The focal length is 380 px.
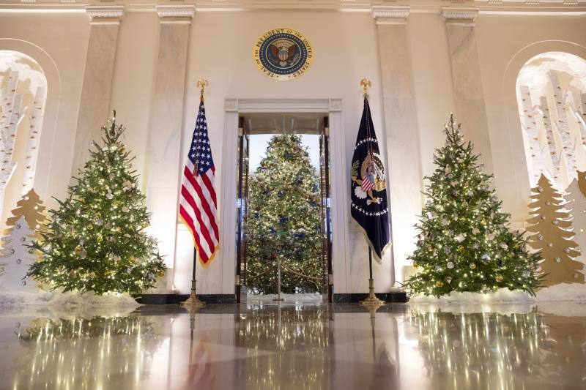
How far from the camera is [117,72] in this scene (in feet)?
26.9

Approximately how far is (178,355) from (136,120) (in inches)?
293

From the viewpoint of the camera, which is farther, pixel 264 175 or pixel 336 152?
pixel 264 175

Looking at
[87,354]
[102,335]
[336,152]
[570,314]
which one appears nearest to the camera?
[87,354]

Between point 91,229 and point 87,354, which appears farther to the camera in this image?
point 91,229

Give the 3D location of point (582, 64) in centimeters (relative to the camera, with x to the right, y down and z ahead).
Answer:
(658, -298, 873)

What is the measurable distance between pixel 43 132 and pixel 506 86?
9.82 meters

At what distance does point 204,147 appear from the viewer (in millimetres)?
7086

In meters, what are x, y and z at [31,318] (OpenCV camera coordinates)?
(-2.02, 0.96, 2.98)

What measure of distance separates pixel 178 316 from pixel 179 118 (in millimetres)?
5123

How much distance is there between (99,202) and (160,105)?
273 centimetres

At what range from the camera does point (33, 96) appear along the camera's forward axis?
8.85 m

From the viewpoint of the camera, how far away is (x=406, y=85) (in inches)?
320

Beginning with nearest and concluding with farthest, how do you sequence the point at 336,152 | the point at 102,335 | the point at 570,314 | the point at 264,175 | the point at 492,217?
the point at 102,335, the point at 570,314, the point at 492,217, the point at 336,152, the point at 264,175

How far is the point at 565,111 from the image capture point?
880 cm

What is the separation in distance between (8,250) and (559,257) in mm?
9462

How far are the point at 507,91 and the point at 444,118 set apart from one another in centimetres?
160

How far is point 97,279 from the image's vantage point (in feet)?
18.4

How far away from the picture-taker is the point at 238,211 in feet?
24.7

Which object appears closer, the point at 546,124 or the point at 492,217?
the point at 492,217

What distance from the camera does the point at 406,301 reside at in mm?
6883

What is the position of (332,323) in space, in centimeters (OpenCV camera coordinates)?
(28, 90, 270)

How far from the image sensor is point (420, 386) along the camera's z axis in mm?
839
